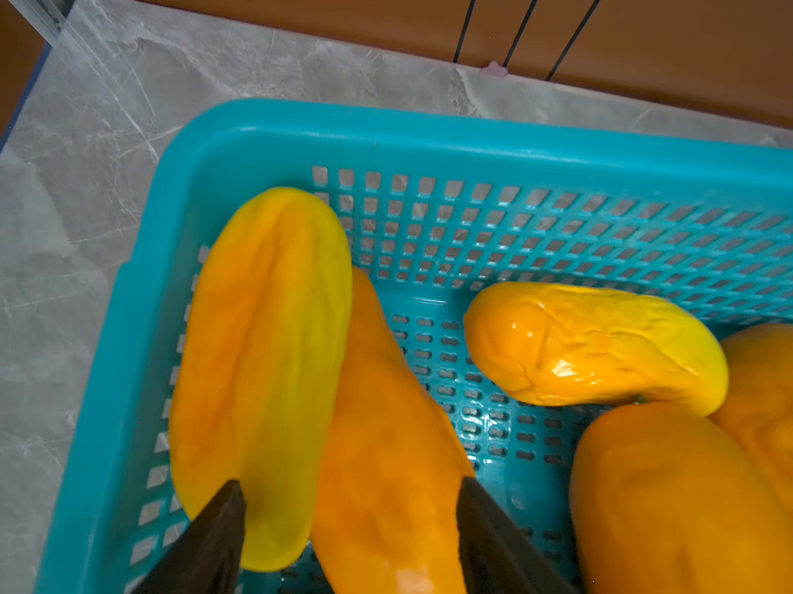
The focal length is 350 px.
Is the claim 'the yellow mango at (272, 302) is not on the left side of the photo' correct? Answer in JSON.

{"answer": "no"}

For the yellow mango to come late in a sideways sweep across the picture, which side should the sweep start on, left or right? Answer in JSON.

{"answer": "right"}

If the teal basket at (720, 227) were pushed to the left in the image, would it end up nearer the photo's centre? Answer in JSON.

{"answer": "yes"}

